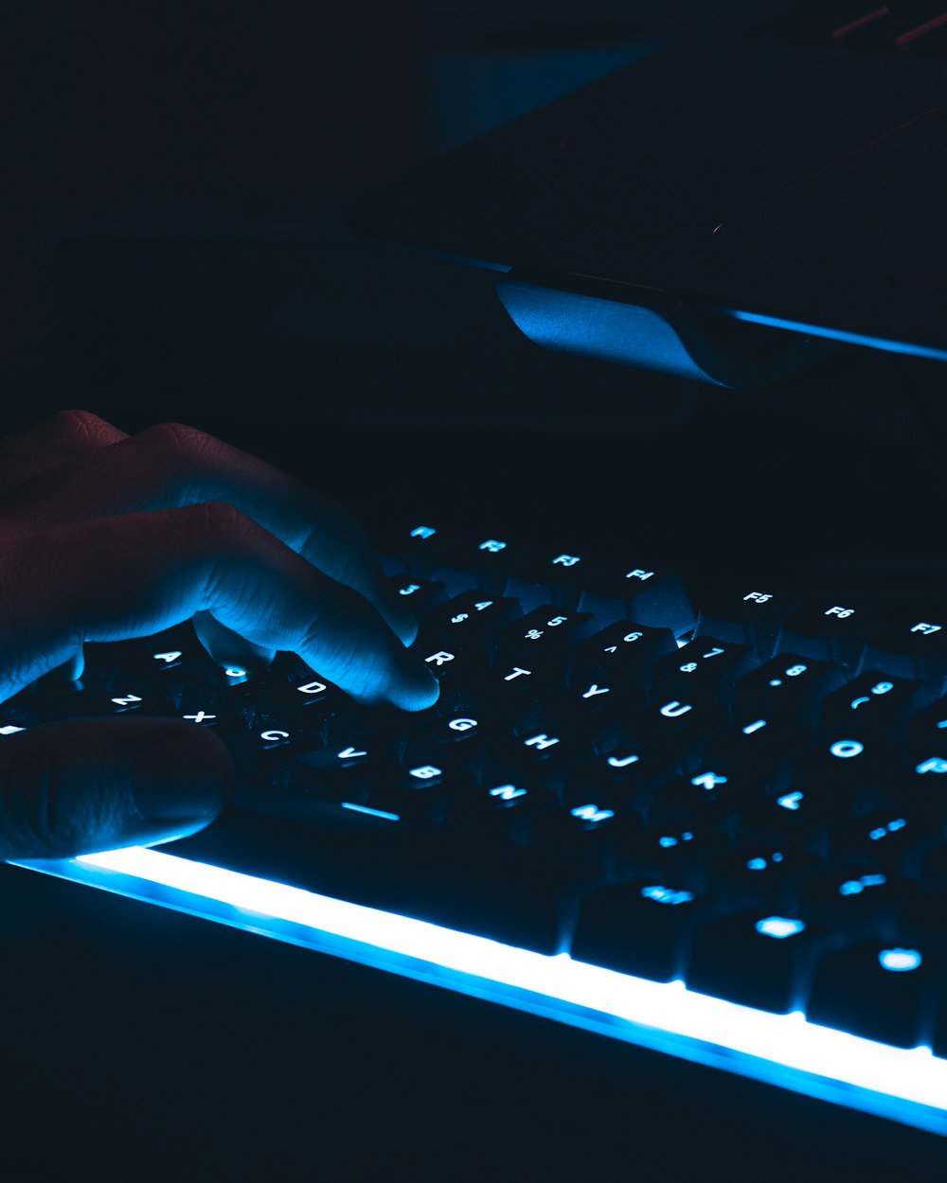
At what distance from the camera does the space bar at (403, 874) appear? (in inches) 19 inches.
